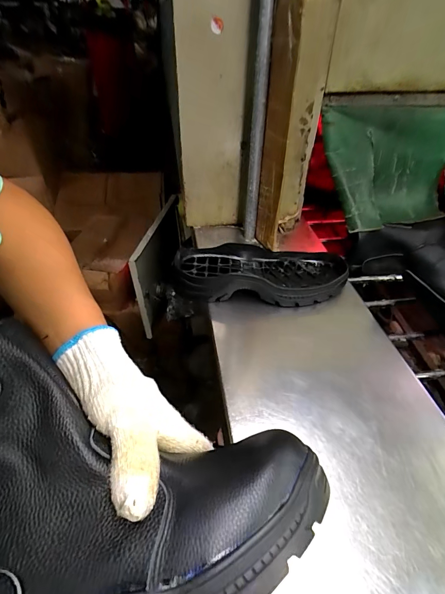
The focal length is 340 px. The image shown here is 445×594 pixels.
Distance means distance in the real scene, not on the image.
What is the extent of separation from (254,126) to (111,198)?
50.18 inches

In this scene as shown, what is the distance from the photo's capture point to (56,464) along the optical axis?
0.215 meters

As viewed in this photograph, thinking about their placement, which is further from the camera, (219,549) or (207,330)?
(207,330)

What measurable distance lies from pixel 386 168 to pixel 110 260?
2.803 ft

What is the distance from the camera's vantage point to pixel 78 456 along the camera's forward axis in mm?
215

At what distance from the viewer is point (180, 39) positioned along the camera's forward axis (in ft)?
1.929

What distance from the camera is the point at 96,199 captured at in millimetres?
1659

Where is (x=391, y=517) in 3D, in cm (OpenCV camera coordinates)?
(14.7, 19.2, 29.2)

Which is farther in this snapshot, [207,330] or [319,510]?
[207,330]

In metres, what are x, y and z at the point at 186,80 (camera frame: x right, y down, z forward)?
(-0.076, -0.449, 0.698)

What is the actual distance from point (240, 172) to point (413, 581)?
61.1 cm

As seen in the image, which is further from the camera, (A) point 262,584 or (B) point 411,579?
(B) point 411,579

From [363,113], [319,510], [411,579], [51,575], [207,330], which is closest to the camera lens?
[51,575]

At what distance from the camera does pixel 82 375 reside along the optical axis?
0.859 ft

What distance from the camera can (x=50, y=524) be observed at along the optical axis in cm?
20.1

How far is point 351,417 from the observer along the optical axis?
364 mm

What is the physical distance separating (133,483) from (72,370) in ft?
0.358

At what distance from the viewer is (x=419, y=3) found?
0.489m

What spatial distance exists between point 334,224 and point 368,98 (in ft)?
0.899

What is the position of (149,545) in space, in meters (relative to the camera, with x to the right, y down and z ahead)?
(-0.042, 0.144, 0.194)

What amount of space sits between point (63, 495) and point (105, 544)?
40 millimetres

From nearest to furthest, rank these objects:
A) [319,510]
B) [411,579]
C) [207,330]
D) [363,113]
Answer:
[319,510] < [411,579] < [363,113] < [207,330]

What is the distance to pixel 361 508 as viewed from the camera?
0.297 m
